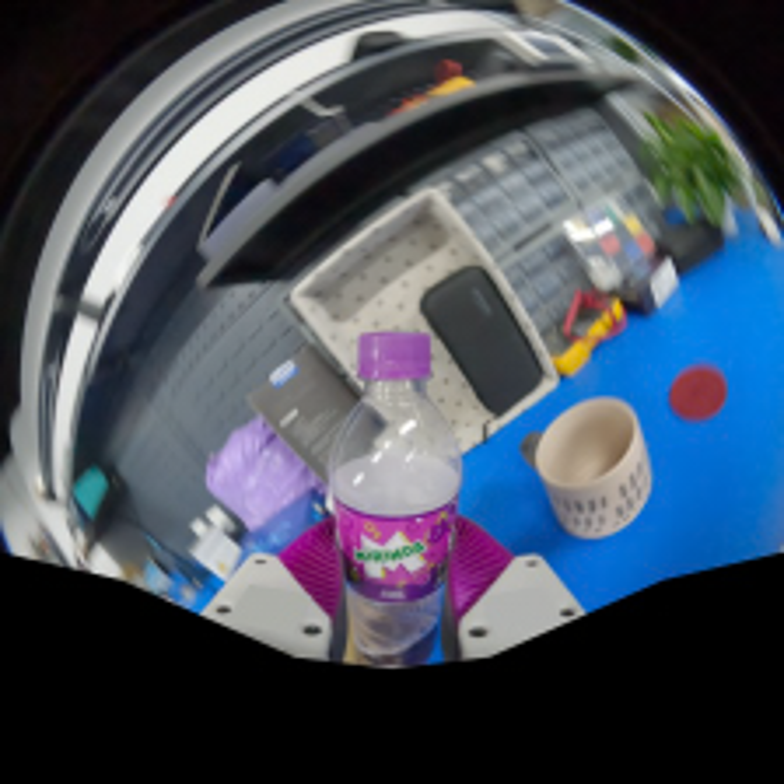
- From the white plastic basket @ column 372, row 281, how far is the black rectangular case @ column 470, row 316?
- Around 16.2 cm.
